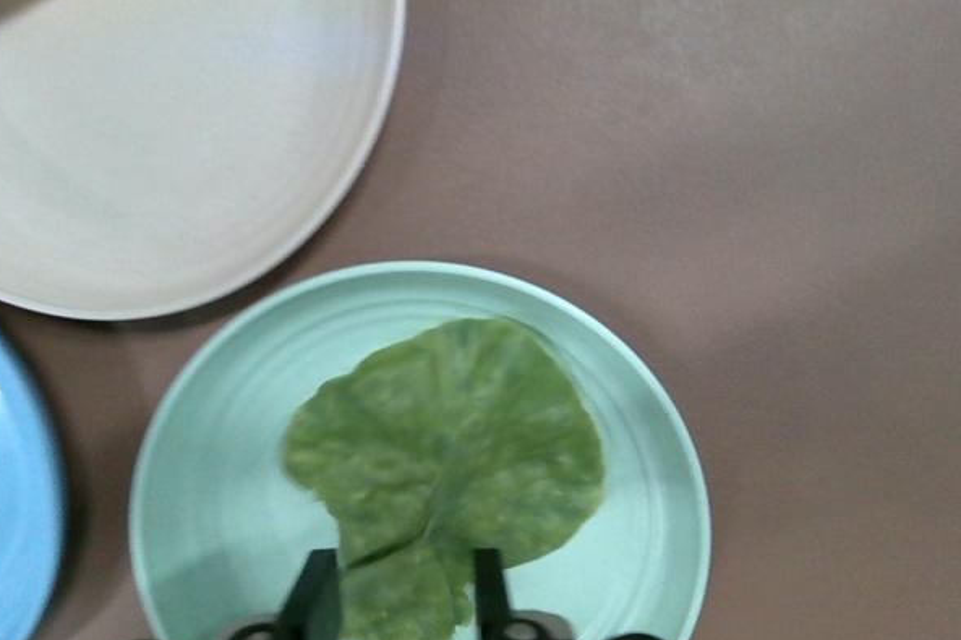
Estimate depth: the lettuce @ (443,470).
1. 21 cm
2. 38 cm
1. 21 cm

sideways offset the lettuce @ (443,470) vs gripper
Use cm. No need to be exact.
1 cm to the right

